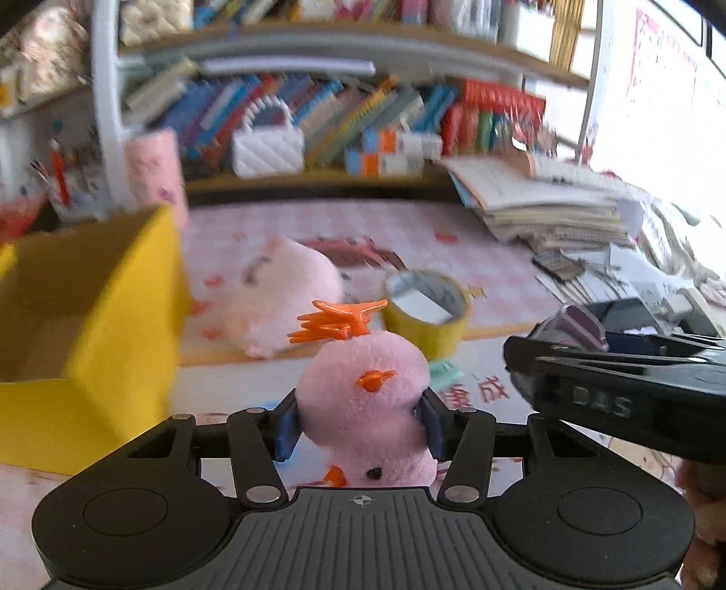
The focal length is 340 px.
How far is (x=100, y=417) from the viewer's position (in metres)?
0.136

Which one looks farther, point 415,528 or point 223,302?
point 223,302

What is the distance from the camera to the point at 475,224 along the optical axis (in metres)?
0.552

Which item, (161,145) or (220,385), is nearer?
(220,385)

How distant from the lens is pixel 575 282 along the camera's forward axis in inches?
16.82

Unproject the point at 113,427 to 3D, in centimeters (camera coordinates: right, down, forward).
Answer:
(-14.3, 6.5, 14.5)

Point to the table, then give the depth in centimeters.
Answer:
(498, 281), 42.0 centimeters

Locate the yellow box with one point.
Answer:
(91, 317)

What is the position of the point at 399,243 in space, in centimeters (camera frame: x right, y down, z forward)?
(5.1, -10.0, 47.6)

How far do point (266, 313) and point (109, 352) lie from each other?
0.132 metres

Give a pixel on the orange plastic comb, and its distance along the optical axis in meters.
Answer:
(336, 321), 0.139 meters

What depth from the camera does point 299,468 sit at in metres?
0.218

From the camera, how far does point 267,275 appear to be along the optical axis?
11.09 inches

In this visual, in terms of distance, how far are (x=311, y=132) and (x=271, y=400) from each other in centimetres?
51.6

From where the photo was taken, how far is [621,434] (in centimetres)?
7.3

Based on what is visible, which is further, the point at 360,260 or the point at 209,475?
the point at 360,260

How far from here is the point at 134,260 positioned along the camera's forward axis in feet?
0.651

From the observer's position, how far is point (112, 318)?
0.526 feet

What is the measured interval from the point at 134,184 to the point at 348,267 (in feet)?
1.151

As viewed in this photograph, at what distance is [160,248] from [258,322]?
110 mm
